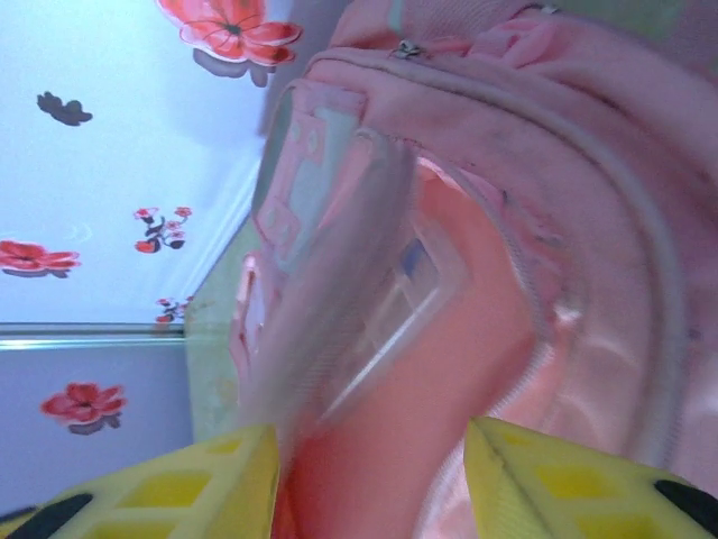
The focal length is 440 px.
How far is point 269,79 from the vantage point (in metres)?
0.42

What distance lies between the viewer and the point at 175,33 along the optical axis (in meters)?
0.36

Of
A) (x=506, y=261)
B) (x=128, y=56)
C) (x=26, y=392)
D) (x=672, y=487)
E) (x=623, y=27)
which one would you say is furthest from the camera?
(x=26, y=392)

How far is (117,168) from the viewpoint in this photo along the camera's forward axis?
0.47 m

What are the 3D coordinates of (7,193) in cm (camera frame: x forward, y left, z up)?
(46.5, 38.2, 8.2)

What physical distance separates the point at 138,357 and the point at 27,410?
0.18 m

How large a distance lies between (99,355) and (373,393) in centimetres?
73.3

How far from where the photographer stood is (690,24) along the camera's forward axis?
20.2 centimetres

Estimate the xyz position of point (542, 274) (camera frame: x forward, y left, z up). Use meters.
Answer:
(0.152, -0.063, -0.001)

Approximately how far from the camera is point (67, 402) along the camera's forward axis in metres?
0.70

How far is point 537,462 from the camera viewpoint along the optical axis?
2.78 inches

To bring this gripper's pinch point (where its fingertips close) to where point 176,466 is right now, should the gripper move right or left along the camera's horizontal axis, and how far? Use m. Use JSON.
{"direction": "left", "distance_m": 0.033}

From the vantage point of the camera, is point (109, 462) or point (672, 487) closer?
point (672, 487)

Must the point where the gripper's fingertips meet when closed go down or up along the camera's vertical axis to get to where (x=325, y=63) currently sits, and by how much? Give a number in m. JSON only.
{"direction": "up", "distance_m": 0.167}

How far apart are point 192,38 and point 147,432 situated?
0.64 metres

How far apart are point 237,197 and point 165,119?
0.14 meters

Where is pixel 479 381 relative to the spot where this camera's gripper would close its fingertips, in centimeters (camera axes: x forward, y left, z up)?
(6.8, -4.2, -0.4)

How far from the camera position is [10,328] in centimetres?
68.5

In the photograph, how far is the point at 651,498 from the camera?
59 millimetres

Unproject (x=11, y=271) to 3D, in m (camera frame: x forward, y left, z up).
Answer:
(0.579, 0.470, -0.001)

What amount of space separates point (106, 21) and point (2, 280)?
43.4 centimetres

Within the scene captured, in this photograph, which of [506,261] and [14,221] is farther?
[14,221]

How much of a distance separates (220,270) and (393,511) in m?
0.53

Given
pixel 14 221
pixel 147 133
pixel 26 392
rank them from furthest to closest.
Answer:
pixel 26 392
pixel 14 221
pixel 147 133

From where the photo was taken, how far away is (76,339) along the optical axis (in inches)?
28.93

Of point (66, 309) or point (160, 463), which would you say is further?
point (66, 309)

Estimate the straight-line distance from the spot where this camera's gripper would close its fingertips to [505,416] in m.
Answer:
0.08
